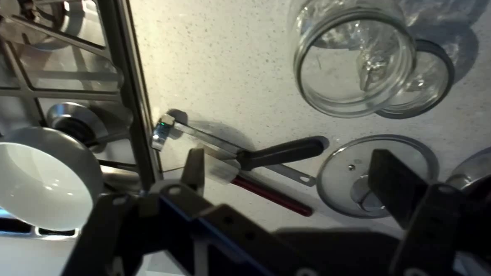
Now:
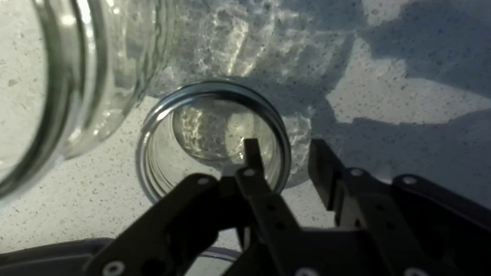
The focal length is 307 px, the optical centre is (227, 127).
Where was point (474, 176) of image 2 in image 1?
out of view
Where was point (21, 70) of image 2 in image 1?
[273, 49]
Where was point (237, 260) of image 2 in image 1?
on the gripper
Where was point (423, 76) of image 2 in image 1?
out of view
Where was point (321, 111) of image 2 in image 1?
[466, 37]
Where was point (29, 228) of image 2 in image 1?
[275, 134]
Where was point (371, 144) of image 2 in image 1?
out of view
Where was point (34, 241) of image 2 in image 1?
[277, 141]
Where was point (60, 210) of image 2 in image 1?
[291, 122]
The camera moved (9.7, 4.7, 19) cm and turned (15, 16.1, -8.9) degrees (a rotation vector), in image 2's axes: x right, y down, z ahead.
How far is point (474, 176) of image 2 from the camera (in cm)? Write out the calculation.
In image 1: out of view, so can't triangulate
Estimated depth ≈ 26.5 cm
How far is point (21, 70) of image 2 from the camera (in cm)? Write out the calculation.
In image 1: (273, 49)
Lens distortion: small
Corrected for the turn = (273, 49) rotated by (-15, -16.1, 8.9) degrees = (191, 132)
Disparity in x = 191 − 21 = 170 px
Pixels from centre = 191 − 227 = -36 px
Depth = (focal length × move right − pixels from centre × move ahead) ÷ disparity = (307 × 9.7 − (-36) × 19) ÷ 170 = (2977.9 − (-684)) ÷ 170 = 3661.9 ÷ 170 = 21.5 cm
